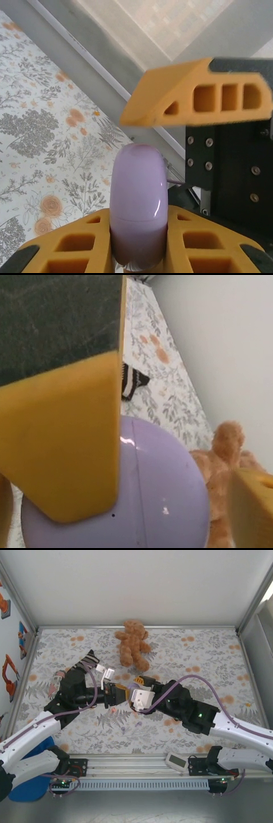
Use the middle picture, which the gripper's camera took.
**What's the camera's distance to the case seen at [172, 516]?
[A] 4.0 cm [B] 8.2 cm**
[B]

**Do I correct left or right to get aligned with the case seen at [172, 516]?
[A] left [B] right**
[B]

